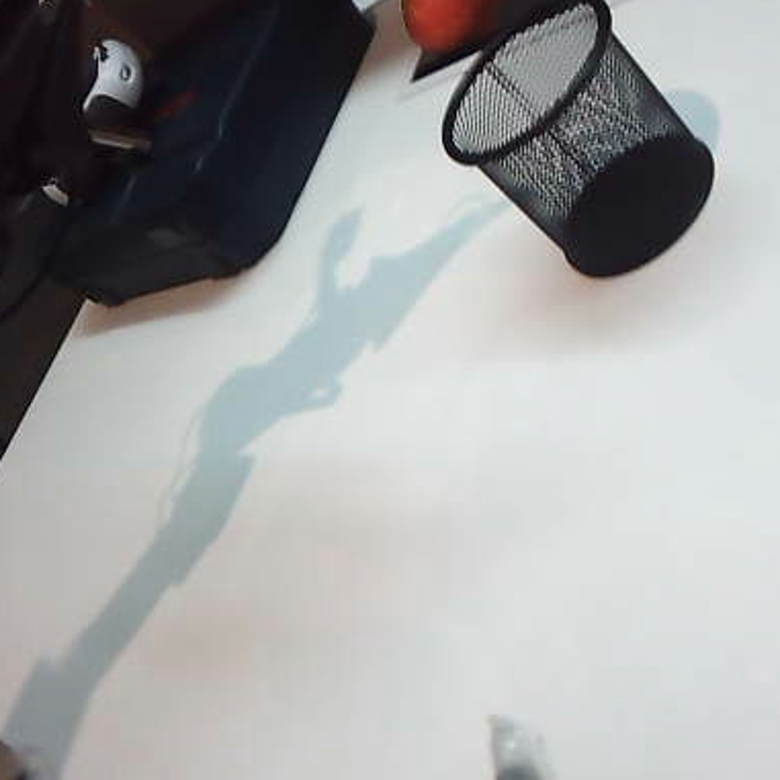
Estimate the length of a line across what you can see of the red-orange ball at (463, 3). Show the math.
True size ≈ 7.1 cm
Edge pixels: (402, 3), (498, 3)
Apparent size = 498 - 402 = 96 px
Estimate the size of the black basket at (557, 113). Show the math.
True size ≈ 12.8 cm
Edge pixels: (498, 38), (652, 258)
Apparent size = sqrt((652 - 498)^2 + (258 - 38)^2) = 269 px
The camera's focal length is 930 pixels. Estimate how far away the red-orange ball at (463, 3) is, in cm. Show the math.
Depth = focal length * true size / apparent size = 930 * 7.1 / 96 = 68.8 cm
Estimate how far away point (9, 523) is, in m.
0.92
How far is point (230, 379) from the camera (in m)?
0.71
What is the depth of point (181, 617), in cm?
59.8
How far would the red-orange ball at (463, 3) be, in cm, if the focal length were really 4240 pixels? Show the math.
Depth = focal length * true size / apparent size = 4240 * 7.1 / 96 = 313.6 cm
